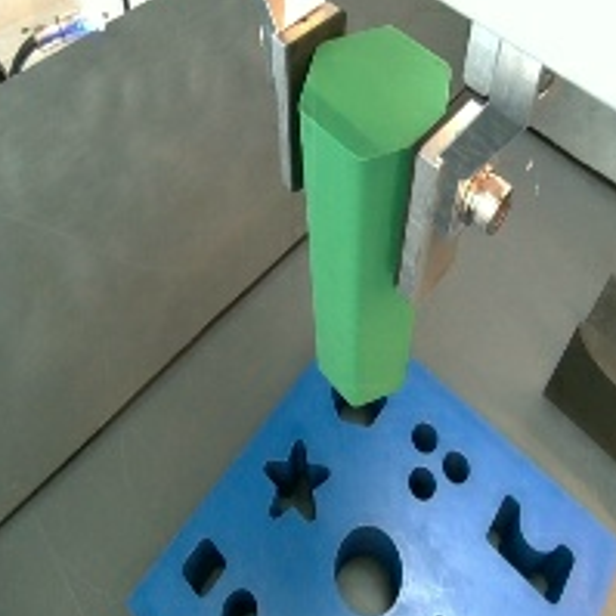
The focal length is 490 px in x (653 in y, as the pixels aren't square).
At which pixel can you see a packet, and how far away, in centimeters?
I can't spot any packet.
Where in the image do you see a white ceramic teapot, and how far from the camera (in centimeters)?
I can't answer that: there isn't a white ceramic teapot in the photo.
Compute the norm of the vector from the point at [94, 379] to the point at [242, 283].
Approx. 14.4 cm.
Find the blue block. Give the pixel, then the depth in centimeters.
[239, 549], 31.7 cm
